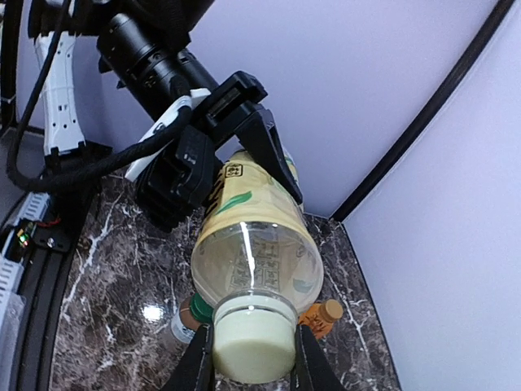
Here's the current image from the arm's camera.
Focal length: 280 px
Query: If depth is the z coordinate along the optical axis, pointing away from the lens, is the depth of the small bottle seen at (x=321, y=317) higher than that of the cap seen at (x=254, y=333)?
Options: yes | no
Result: yes
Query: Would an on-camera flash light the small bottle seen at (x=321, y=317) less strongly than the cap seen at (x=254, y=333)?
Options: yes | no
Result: yes
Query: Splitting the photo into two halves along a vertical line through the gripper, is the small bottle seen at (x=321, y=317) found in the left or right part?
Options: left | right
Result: right
